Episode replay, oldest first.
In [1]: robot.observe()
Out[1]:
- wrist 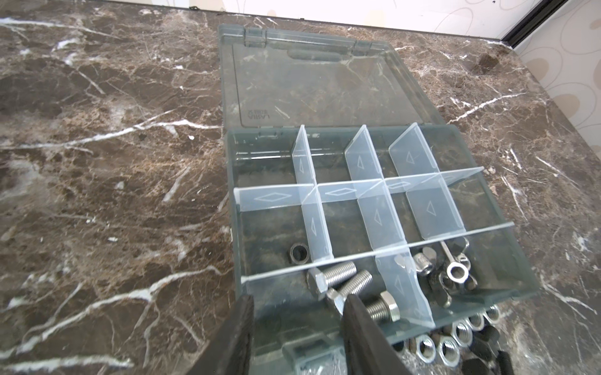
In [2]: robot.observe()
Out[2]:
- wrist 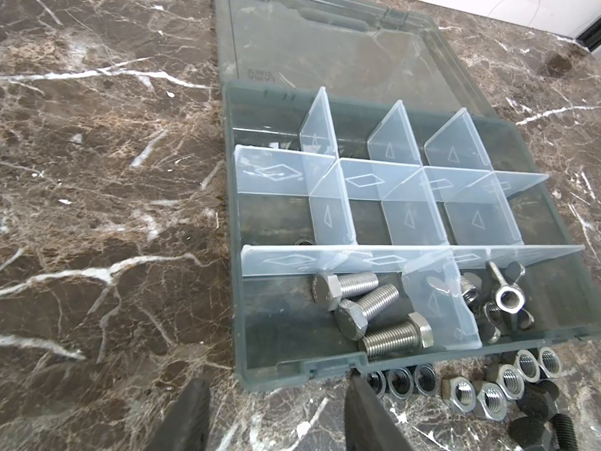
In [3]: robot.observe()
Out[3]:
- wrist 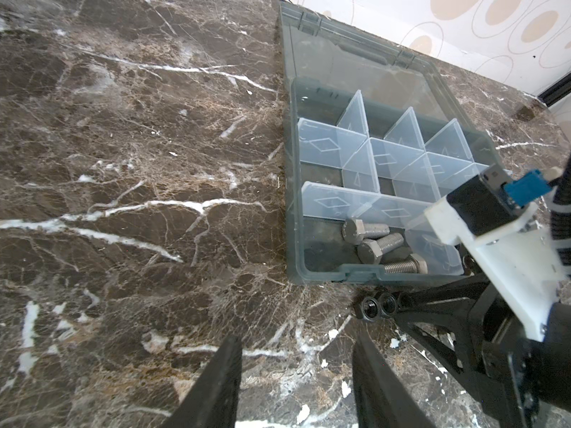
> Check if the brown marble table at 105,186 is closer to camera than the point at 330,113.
yep
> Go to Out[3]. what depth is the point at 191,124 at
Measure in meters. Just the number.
0.254
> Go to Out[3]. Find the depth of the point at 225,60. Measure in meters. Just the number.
0.304
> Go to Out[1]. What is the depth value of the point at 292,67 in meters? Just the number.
0.328
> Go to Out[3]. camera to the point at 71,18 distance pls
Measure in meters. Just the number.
0.262
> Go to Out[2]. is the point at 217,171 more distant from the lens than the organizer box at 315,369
yep
